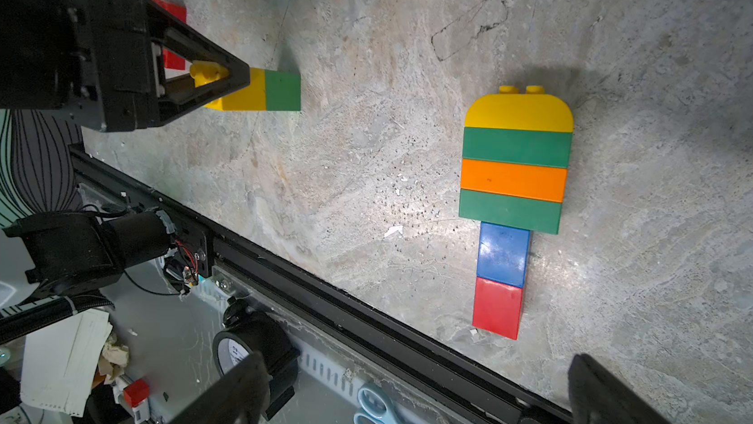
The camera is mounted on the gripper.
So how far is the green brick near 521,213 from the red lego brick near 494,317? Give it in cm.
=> 7.4
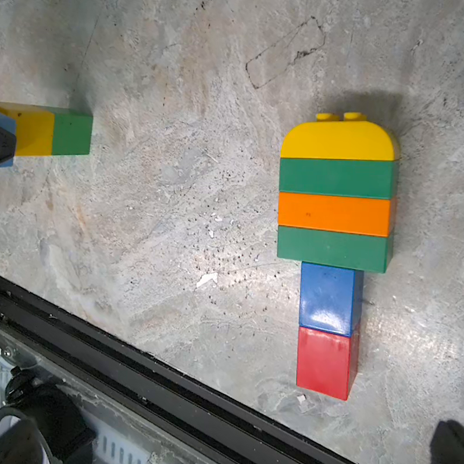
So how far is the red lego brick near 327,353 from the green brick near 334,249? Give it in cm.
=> 6.1
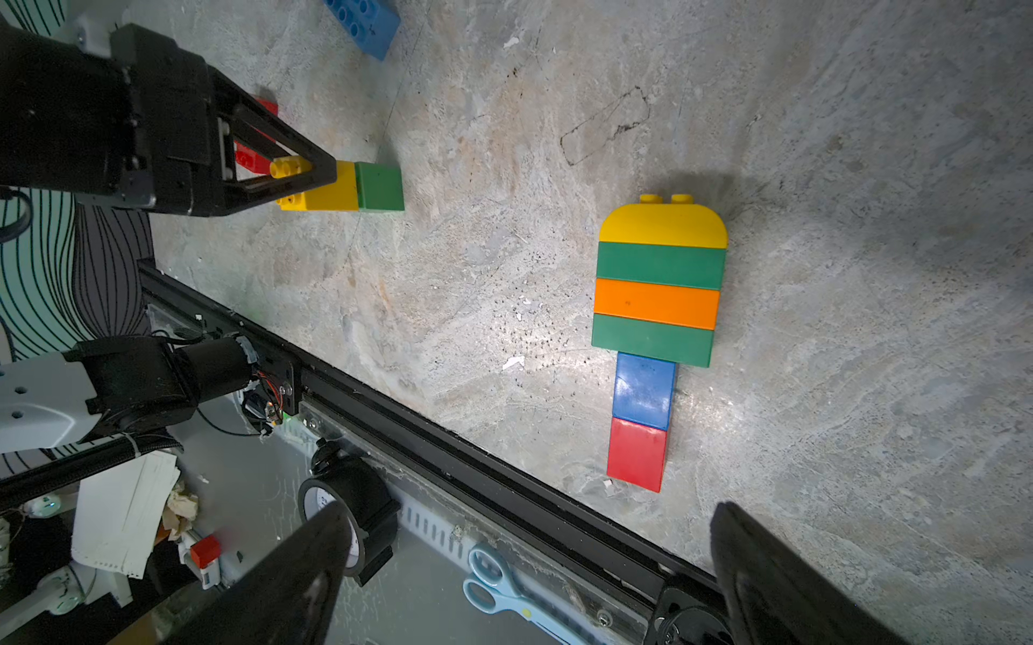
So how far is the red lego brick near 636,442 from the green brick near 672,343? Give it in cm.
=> 6.0
